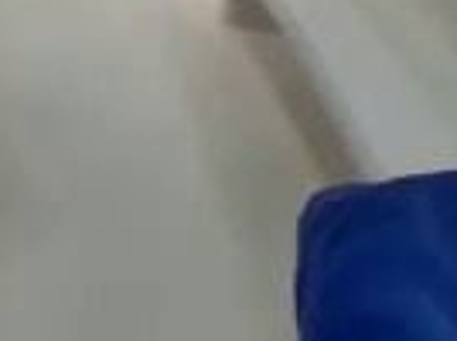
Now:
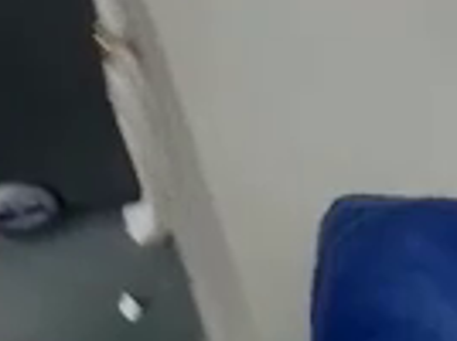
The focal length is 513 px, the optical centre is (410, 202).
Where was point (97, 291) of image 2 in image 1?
out of view
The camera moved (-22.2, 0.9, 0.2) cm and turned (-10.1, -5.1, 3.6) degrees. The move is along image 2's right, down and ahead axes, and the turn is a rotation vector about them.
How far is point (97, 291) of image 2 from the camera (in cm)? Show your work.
In image 1: out of view, so can't triangulate
Estimated depth: about 84.9 cm
